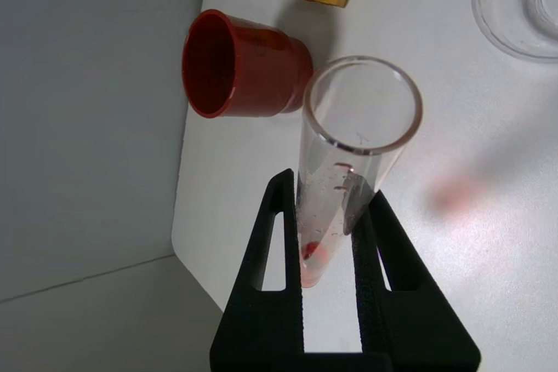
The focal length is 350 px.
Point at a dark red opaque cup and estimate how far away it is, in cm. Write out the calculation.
Position in the image: (246, 63)
Edges: (230, 115), (259, 24)
Size in pixels = √((259 − 230)² + (115 − 24)²) = 96 px
Physical size ≈ 7.7 cm
Distance = focal length × physical size ÷ size in pixels = 350 × 7.7 ÷ 96 = 28.1 cm
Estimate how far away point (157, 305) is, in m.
0.640
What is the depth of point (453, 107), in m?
0.238
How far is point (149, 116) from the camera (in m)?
0.463
